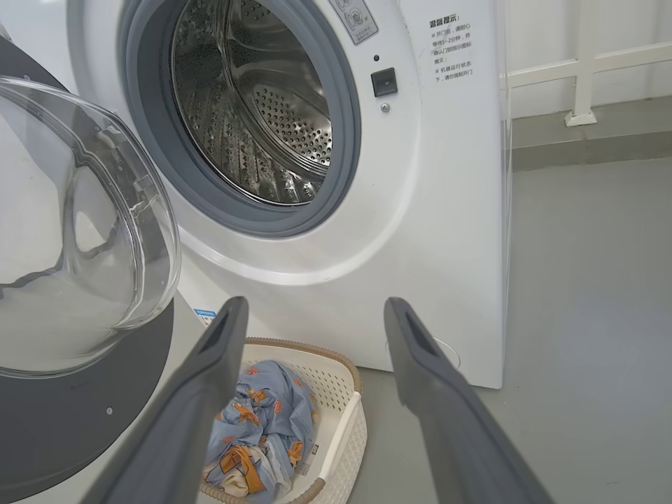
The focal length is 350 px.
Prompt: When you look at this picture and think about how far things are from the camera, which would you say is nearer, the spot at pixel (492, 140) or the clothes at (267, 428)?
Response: the spot at pixel (492, 140)

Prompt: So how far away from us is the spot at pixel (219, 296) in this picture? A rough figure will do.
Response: approximately 59 cm

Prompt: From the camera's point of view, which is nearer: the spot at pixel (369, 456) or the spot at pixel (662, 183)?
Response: the spot at pixel (369, 456)

